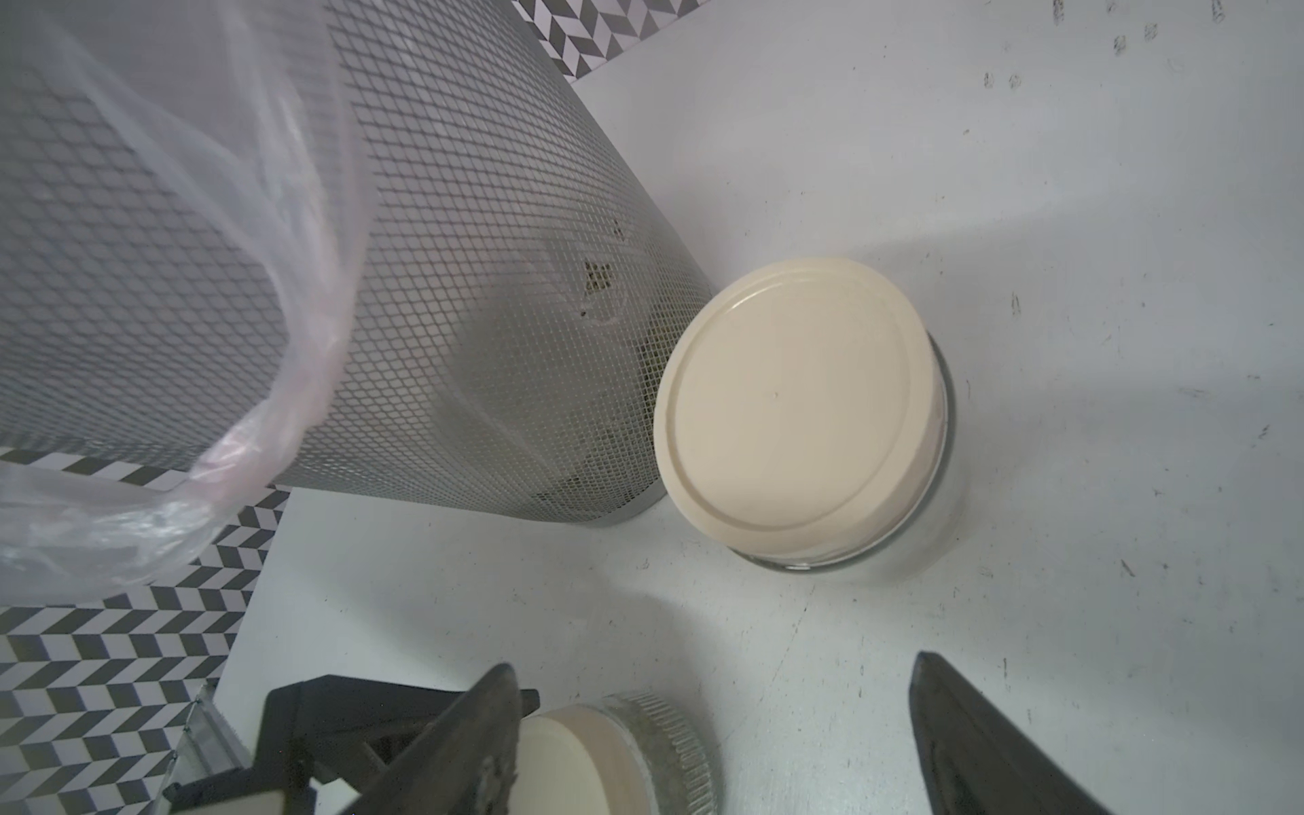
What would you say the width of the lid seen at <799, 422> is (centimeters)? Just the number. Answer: 7.7
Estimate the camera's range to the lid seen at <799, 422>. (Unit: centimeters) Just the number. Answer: 12.1
